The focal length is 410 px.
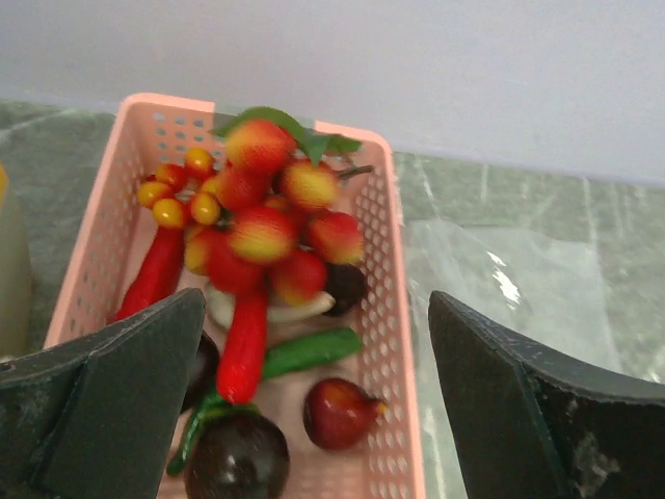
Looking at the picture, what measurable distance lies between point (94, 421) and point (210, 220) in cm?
19.5

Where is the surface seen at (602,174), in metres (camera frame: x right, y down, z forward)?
(0.354, -0.102, 0.526)

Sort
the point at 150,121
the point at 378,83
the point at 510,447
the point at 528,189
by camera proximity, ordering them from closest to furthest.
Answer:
the point at 510,447
the point at 150,121
the point at 378,83
the point at 528,189

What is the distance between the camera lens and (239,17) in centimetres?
31.5

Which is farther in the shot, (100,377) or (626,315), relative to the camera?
(626,315)

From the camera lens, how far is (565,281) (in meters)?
0.436

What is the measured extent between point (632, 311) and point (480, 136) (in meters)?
0.253

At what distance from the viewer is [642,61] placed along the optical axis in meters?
0.367

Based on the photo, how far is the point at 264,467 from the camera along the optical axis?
0.236 m

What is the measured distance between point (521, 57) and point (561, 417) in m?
0.374

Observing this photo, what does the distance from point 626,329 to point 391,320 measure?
306 millimetres

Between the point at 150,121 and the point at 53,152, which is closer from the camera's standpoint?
the point at 150,121

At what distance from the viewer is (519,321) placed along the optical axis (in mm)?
397

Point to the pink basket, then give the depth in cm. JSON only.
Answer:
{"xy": [390, 261], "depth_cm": 30.3}

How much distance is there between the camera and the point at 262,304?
28.0 cm

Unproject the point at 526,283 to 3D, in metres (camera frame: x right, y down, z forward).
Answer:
(0.203, 0.032, 0.421)

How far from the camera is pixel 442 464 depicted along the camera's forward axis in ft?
1.039

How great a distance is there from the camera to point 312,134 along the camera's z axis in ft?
0.945
